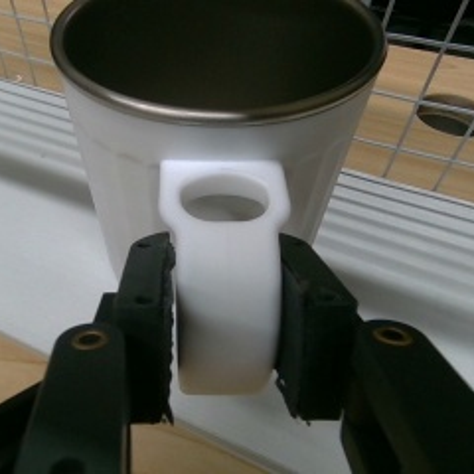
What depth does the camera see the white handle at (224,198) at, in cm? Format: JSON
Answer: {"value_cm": 8.8}
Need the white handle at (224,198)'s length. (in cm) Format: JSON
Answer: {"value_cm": 4.4}
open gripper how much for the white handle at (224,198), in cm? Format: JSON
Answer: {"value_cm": 1.7}
